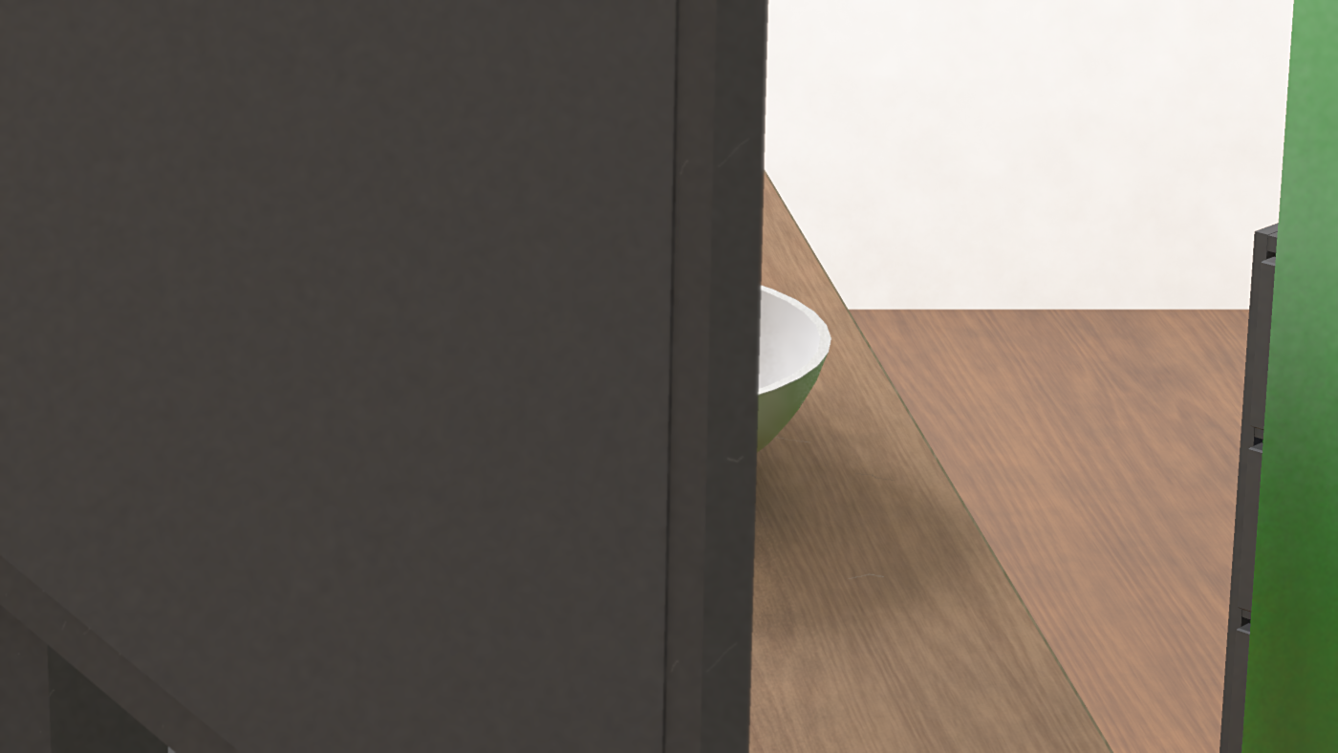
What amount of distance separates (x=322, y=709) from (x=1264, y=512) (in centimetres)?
98.1

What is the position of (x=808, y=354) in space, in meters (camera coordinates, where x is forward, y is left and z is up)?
(1.130, -0.039, 0.006)

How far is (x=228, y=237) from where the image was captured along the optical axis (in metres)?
0.656

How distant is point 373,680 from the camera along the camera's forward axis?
2.084 ft

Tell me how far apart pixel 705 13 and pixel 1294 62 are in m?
1.042

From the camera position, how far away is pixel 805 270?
4.332 ft

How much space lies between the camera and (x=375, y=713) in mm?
636

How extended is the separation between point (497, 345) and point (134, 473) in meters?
0.143

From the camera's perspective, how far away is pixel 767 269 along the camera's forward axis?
4.333 ft

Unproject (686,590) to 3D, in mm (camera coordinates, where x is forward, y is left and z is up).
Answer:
(547, -2, -29)

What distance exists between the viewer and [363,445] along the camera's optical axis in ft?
2.050

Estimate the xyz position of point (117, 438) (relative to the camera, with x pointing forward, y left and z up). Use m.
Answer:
(0.710, 0.097, -0.011)

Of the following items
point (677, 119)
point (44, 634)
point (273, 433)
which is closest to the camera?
point (677, 119)

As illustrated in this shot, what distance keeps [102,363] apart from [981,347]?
118.87 inches

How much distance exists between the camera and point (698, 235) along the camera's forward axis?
530mm

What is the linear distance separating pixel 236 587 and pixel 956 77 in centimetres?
309.7

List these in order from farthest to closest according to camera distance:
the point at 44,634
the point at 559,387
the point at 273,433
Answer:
1. the point at 44,634
2. the point at 273,433
3. the point at 559,387

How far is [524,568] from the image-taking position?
0.585m

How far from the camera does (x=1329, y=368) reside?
150.0 cm

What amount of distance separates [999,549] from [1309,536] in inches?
66.58

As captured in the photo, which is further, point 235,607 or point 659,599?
point 235,607

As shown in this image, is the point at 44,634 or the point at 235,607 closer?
the point at 235,607
